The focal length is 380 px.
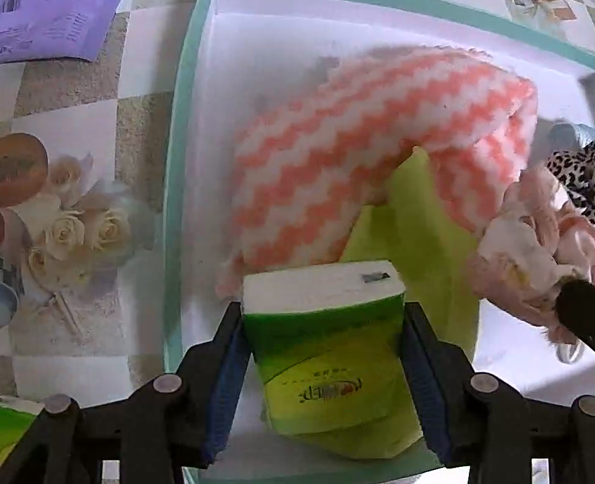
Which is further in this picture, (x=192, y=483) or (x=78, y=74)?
(x=78, y=74)

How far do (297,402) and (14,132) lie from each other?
19.2 centimetres

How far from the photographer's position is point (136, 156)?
164 millimetres

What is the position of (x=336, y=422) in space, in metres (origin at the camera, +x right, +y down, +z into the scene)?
(0.013, 0.063, 0.121)

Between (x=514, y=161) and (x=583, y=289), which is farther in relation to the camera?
(x=514, y=161)

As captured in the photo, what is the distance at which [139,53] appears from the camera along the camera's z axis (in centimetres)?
17.1

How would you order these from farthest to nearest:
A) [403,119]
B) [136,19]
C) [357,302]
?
[136,19]
[403,119]
[357,302]

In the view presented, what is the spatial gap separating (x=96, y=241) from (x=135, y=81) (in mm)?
83

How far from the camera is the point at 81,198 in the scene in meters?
0.158

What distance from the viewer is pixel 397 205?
151 mm

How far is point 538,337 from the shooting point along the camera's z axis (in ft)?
0.584

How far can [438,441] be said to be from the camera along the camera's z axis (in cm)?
7.4

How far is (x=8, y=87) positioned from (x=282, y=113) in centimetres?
16.5

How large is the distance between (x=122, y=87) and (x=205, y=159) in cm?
6.4

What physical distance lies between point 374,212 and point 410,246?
0.067 ft

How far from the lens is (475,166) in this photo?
17.3cm

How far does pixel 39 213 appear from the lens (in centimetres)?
15.3

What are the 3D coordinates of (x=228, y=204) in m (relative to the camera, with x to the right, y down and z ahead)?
(-0.030, -0.016, 0.163)

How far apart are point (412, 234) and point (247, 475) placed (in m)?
0.124

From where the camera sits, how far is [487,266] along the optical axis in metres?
0.121

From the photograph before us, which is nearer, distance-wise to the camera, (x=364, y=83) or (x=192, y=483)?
(x=192, y=483)

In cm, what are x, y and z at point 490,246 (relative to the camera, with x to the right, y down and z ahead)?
(6.8, 0.2, 12.1)

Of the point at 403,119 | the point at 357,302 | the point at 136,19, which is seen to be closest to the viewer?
the point at 357,302
